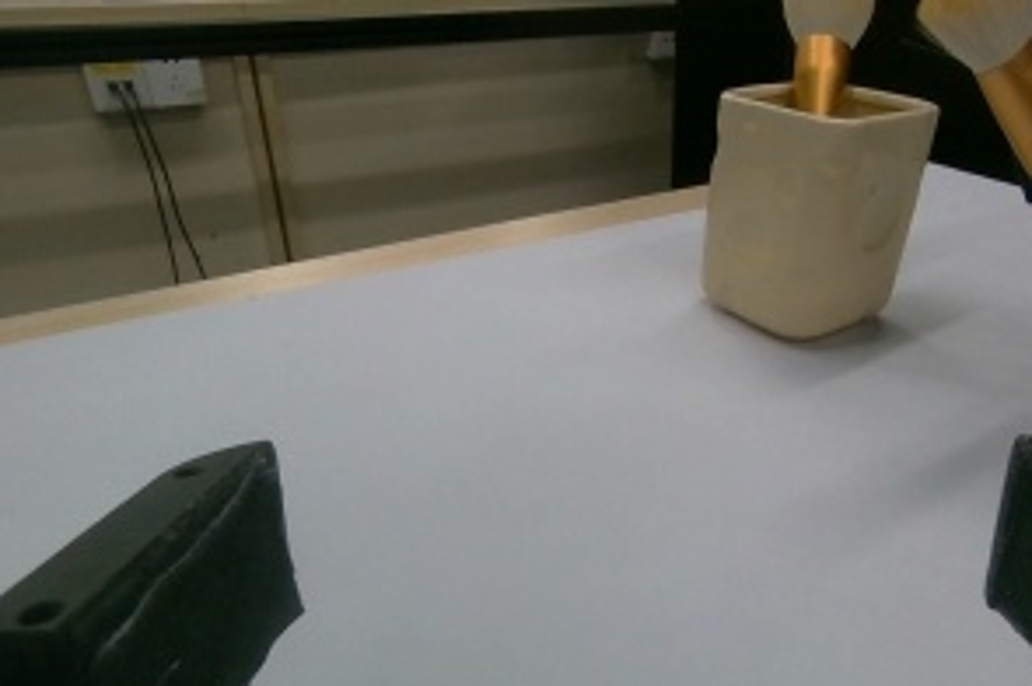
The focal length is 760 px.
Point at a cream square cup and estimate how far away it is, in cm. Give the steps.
Position in the image: (813, 190)
Opposite edges: (798, 339), (827, 117)
Apparent size = √((827 - 798)² + (339 - 117)²) = 224 px
Actual size ≈ 10.3 cm
Depth = focal length · actual size / apparent size = 760 · 10.3 / 224 = 34.9 cm
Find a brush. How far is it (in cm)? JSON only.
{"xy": [823, 47], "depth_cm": 37.2}
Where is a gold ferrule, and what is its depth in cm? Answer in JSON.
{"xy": [1019, 85], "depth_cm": 25.0}
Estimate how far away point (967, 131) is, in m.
0.912
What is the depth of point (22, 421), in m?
0.311
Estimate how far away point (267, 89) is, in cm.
134.3
